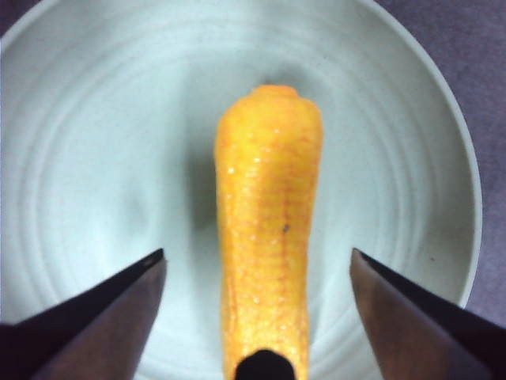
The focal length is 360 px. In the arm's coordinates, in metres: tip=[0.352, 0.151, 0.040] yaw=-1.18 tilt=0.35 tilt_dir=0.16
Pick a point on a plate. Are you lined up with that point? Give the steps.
Plate: at (118, 87)
Going straight down, the gripper lands at: (258, 257)
Error right in the image ≈ -0.058 m
Error up in the image ≈ 0.067 m
Image right, in the arm's axes = (cos(yaw), sin(yaw)) = (cos(-1.18), sin(-1.18)) = (0.381, -0.925)
Image up, in the arm's axes = (-sin(yaw), cos(yaw)) = (0.925, 0.381)
Move = error right × image right + error up × image up = -0.058 × (0.381, -0.925) + 0.067 × (0.925, 0.381) = (0.040, 0.079) m
Goal = tip + move = (0.352, 0.151) + (0.040, 0.079) = (0.392, 0.230) m
Distance to move = √(0.040² + 0.079²) = 0.089 m
Lined up (within 0.02 m)? 0.089 ≥ 0.02, so no
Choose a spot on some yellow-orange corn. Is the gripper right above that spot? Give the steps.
Yellow-orange corn: at (267, 146)
Going straight down, the gripper lands at: (258, 257)
Error right in the image ≈ 0.001 m
Error up in the image ≈ 0.042 m
Image right, in the arm's axes = (cos(yaw), sin(yaw)) = (cos(-1.18), sin(-1.18)) = (0.381, -0.925)
Image up, in the arm's axes = (-sin(yaw), cos(yaw)) = (0.925, 0.381)
Move = error right × image right + error up × image up = 0.001 × (0.381, -0.925) + 0.042 × (0.925, 0.381) = (0.039, 0.015) m
Goal = tip + move = (0.352, 0.151) + (0.039, 0.015) = (0.391, 0.166) m
Distance to move = √(0.039² + 0.015²) = 0.042 m
Lined up (within 0.02 m)? 0.042 ≥ 0.02, so no
